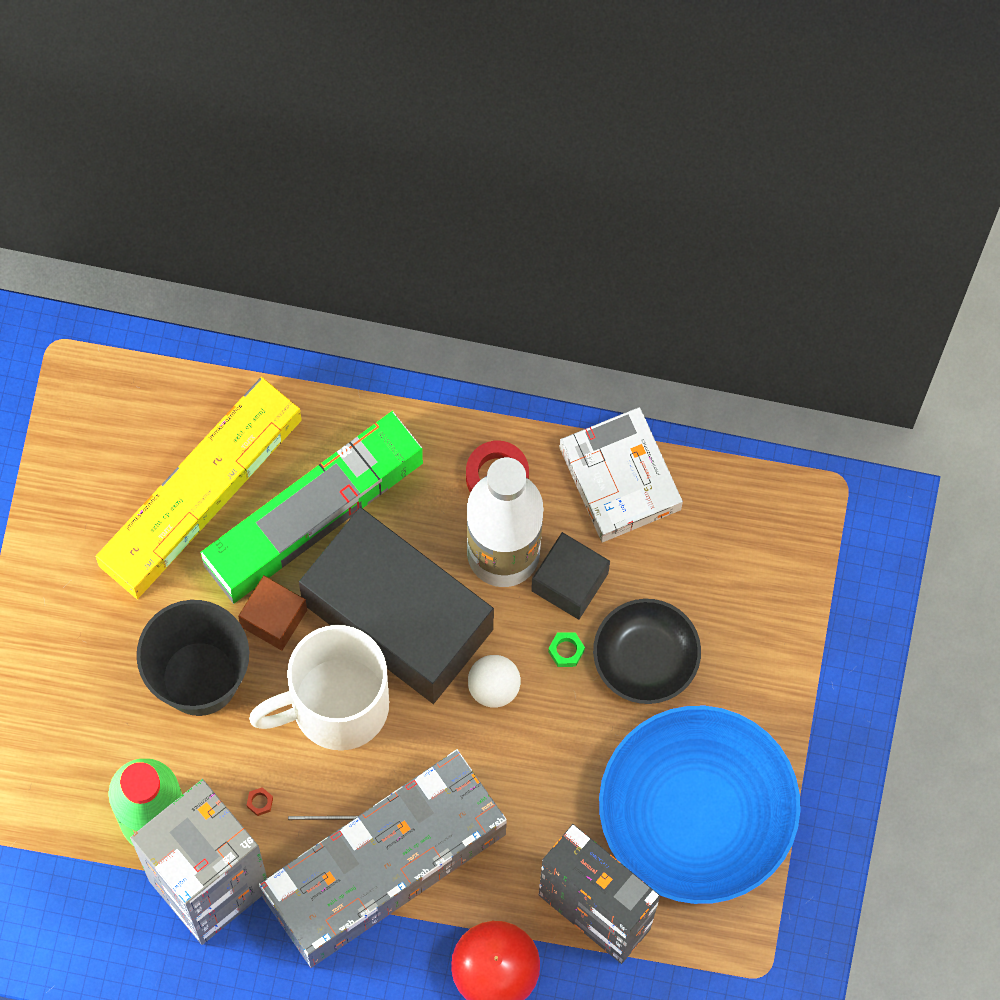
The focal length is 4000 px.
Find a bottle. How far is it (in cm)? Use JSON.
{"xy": [141, 793], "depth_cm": 307.6}
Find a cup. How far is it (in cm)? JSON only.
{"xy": [193, 656], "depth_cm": 325.7}
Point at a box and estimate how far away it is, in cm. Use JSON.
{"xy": [201, 861], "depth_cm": 301.7}
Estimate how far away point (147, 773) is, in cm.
308.0
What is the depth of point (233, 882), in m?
3.073
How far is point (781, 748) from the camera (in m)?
3.201
